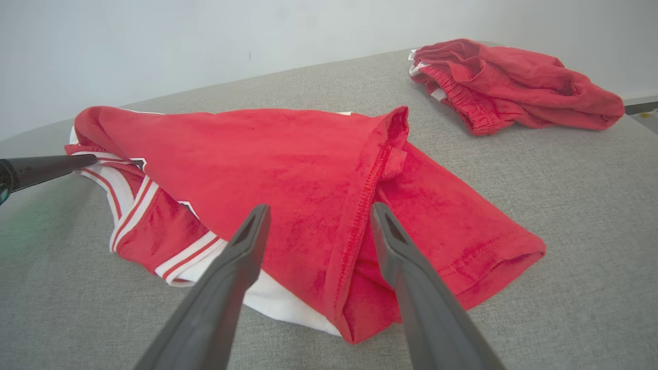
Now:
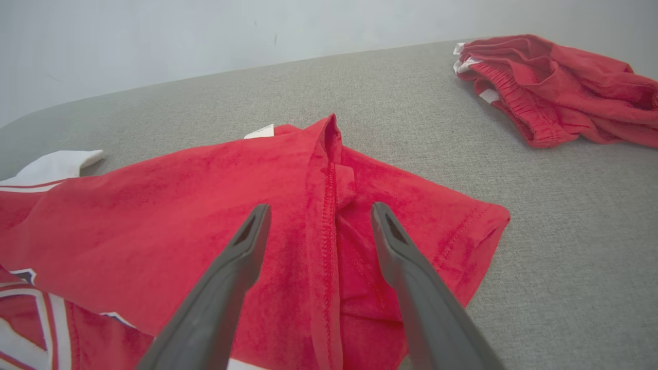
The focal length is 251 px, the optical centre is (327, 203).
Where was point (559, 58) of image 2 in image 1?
[486, 57]
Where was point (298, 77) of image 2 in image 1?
[271, 88]
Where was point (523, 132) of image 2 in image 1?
[467, 123]
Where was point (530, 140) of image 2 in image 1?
[472, 129]
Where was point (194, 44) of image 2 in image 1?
[172, 63]
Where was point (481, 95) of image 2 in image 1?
[432, 95]
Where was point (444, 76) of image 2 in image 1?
[402, 80]
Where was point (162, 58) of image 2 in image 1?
[141, 77]
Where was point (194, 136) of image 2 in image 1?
hidden
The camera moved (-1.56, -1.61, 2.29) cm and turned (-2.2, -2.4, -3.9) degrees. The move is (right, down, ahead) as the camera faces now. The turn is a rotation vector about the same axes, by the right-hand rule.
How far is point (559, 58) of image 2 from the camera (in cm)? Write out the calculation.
Match in image 1: (486, 57)
Lens distortion: too large to triangulate
Estimated depth ≈ 16.5 cm
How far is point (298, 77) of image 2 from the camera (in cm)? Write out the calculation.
Match in image 1: (271, 88)
Lens distortion: small
Without the rotation = (271, 88) rotated by (2.2, 2.4, 3.9) degrees = (289, 74)
Parallax in x = 289 - 298 = -9 px, too small to triangulate
Estimated depth ≈ 32.9 cm
